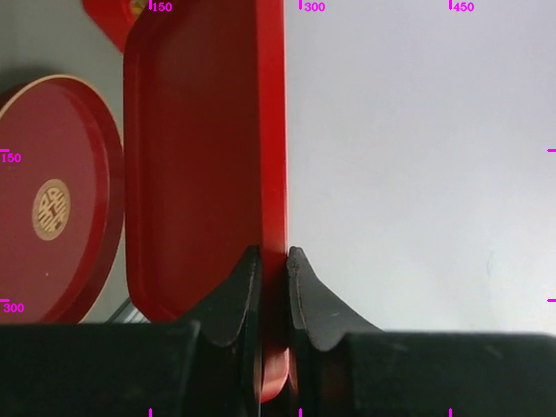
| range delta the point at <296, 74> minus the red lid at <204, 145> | 609 millimeters |
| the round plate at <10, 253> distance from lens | 381 millimeters |
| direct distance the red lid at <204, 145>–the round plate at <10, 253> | 320 millimeters |
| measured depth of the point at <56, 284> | 470 millimeters |
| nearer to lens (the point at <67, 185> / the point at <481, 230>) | the point at <67, 185> |
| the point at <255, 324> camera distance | 90 millimeters |
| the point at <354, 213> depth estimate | 853 millimeters |
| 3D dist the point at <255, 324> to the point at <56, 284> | 469 millimeters |
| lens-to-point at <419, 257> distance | 871 millimeters |
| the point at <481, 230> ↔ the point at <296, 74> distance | 521 millimeters |
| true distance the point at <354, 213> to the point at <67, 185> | 575 millimeters |
